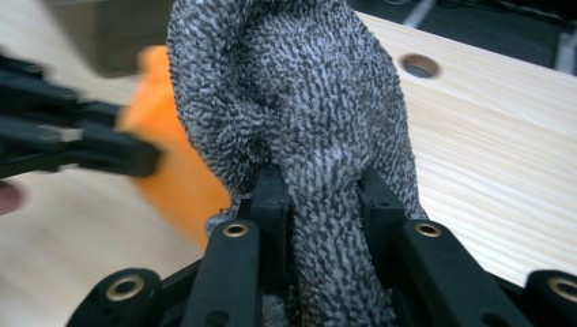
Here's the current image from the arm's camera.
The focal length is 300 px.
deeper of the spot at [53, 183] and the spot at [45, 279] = spot at [53, 183]
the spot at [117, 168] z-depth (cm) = 14
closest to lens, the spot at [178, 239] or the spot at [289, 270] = spot at [289, 270]
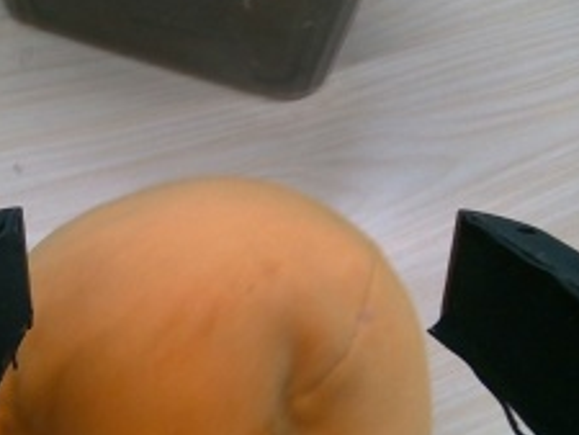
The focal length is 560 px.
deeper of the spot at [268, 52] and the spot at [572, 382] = spot at [268, 52]
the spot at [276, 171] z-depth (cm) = 28
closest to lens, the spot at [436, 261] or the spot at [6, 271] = spot at [6, 271]
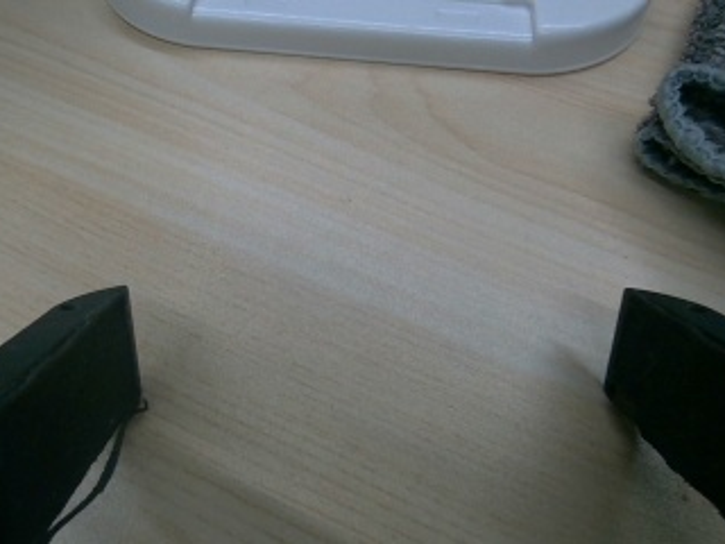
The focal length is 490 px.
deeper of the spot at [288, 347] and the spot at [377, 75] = spot at [377, 75]
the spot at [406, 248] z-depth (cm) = 11
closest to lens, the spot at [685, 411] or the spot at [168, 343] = spot at [685, 411]
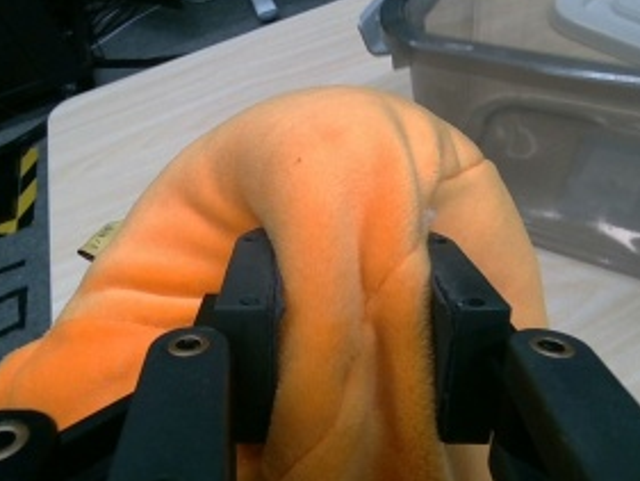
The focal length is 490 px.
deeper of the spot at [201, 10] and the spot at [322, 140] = spot at [201, 10]
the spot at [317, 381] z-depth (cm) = 8
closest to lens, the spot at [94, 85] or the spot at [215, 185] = spot at [215, 185]
